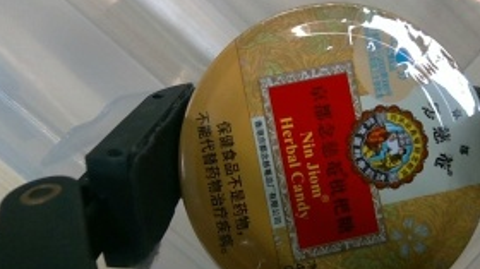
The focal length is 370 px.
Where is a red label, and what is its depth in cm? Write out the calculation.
Location: (312, 108)
Endpoints: (306, 81), (340, 240)
Span in pixels = √((340 − 306)² + (240 − 81)²) = 163 px
Physical span ≈ 3.1 cm
Depth = focal length × physical span ÷ span in pixels = 370 × 3.1 ÷ 163 = 7.0 cm
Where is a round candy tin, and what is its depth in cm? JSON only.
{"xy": [335, 136], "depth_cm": 7.1}
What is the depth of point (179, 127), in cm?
8.2
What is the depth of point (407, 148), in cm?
7.2
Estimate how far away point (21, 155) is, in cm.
18.9
